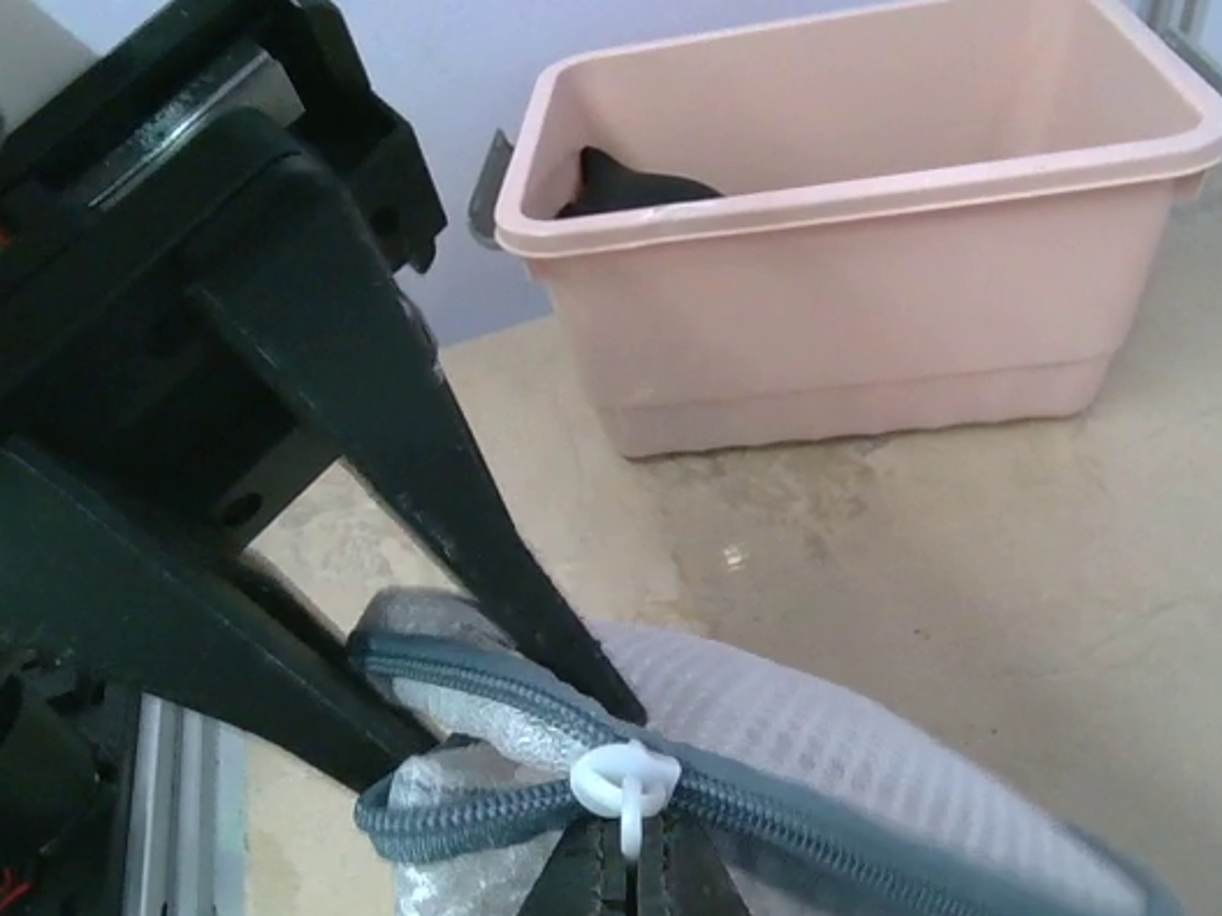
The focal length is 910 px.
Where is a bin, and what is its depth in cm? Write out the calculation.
Location: (947, 175)
Opposite edges: (513, 254), (1200, 187)
Size in the image = sqrt((1200 - 513)^2 + (254 - 187)^2) = 690 px
Physical size ≈ 26.8 cm
Distance from the camera = focal length * physical size / size in the image = 910 * 26.8 / 690 = 35.3 cm
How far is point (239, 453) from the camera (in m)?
0.140
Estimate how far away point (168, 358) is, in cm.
11.2
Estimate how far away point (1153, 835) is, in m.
0.303
